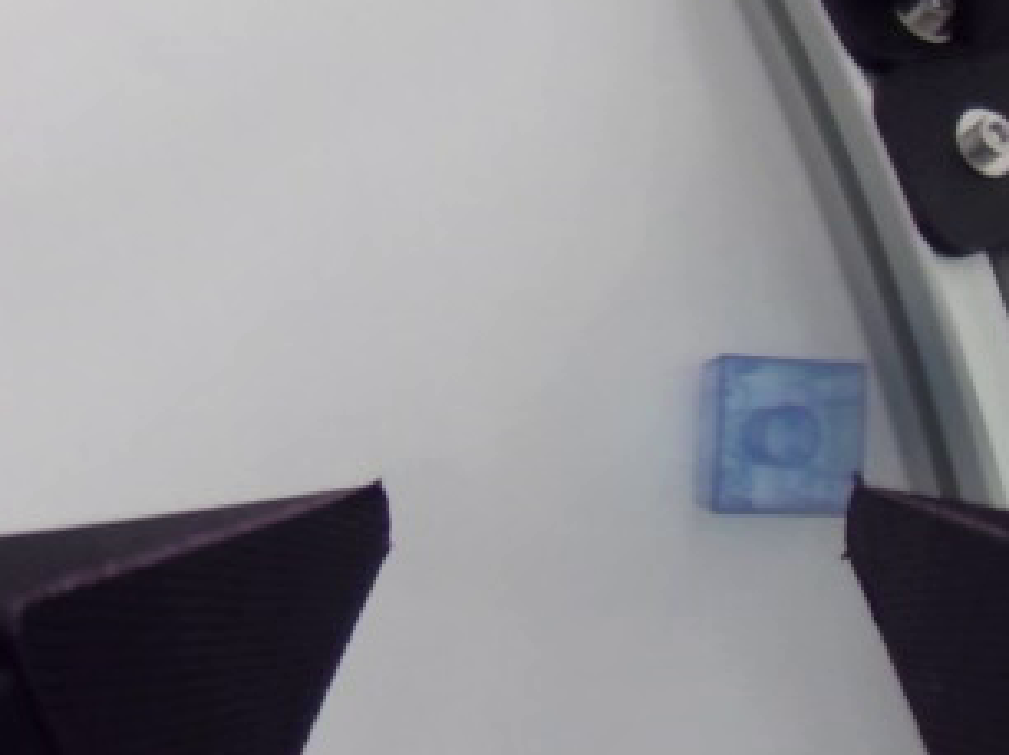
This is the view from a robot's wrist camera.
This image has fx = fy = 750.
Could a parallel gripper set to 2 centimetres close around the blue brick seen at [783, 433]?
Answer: No
